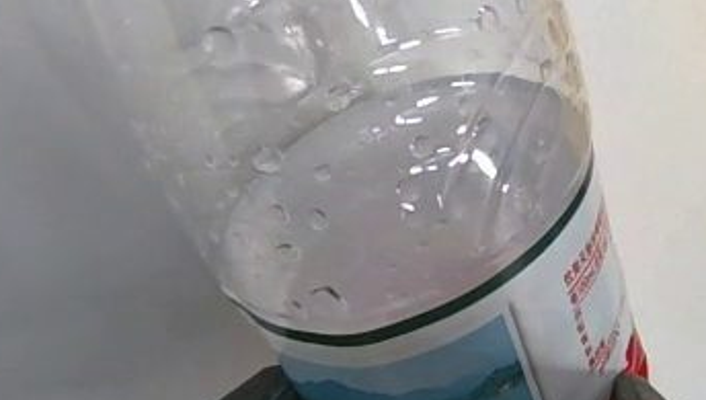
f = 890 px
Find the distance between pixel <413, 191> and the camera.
11.5 cm
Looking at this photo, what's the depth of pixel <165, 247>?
16.5 cm
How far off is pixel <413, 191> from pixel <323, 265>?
1.5 cm
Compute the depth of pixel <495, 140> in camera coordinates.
11.6 cm
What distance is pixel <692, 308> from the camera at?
24.4 cm
